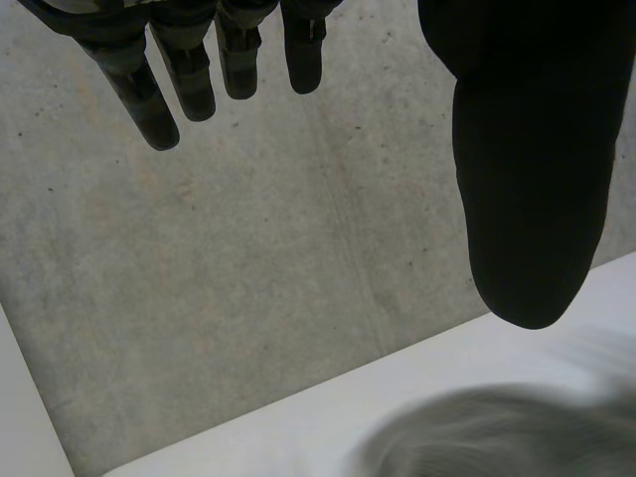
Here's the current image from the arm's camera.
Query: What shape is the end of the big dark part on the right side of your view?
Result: Rounded.
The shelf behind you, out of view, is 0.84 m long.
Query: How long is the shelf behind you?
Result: 0.84 m
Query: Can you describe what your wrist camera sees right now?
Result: Dark robotic fingers and a thicker dark thumb-like part reach in from the top of the view. Behind them is a speckled grey surface that looks like concrete, with white surfaces along the bottom and at the lower left. A blurry grey shape sits at the lower right.
Query: What distance separates the point at (496, 437) from the point at (289, 428)? Measure in m.
Result: In the real scene, the point at (496, 437) and the point at (289, 428) are separated by 0.303 metres, point to point.
Query: Check which of the point at (496, 437) and the spot at (364, 395) is farther from the camera.
Result: Of the point at (496, 437) and the spot at (364, 395), the more distant from the viewpoint is the spot at (364, 395).
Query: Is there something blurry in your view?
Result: Yes, a grey shape.
